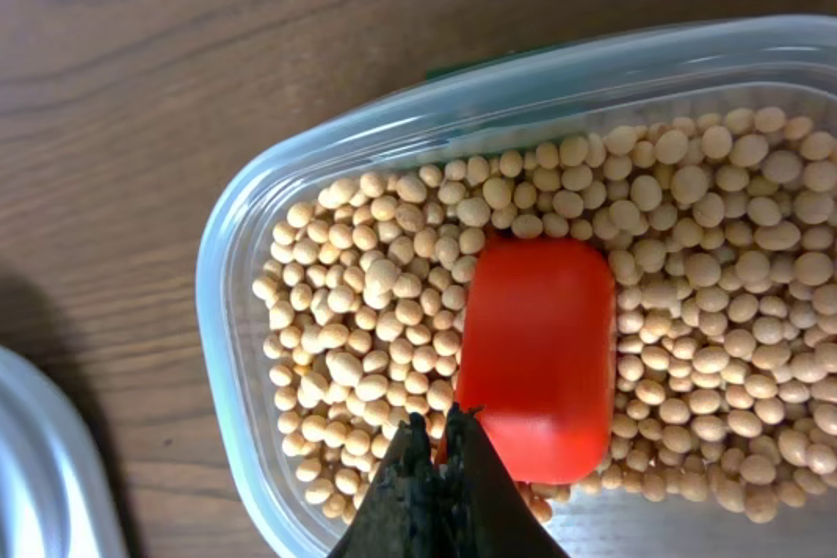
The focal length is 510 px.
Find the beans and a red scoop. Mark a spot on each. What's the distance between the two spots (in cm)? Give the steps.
Beans: at (707, 204), depth ≈ 11.0 cm
Red scoop: at (536, 353), depth ≈ 10.6 cm
Offset across the image ≈ 5.0 cm
Depth offset = 11.0 − 10.6 = 0.4 cm
Distance = √(offset across the image² + depth offset²) = √(5.0² + 0.4²) = 5.0 cm
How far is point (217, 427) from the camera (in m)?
0.222
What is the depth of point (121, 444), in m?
0.241
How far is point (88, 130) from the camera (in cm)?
22.0
